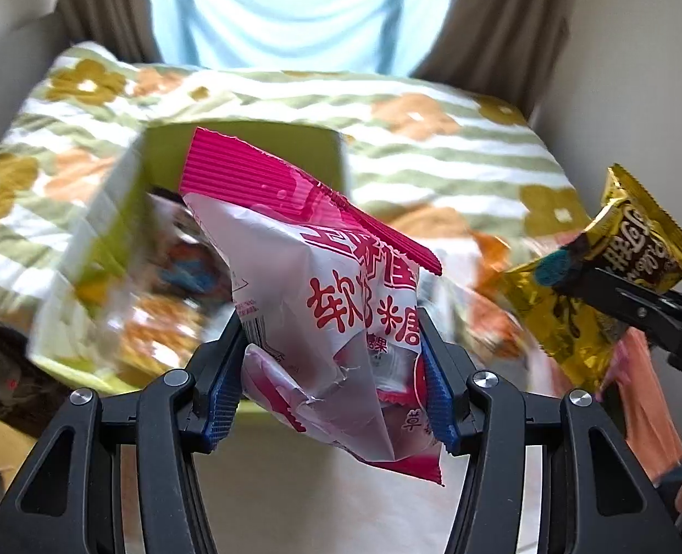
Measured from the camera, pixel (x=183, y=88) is 89 cm away.
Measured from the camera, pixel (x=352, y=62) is 128 cm away.
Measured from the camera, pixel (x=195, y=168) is 9 cm away.
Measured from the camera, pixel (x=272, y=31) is 114 cm away.
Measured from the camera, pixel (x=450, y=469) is 28 cm away.
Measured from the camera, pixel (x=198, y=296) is 33 cm away.
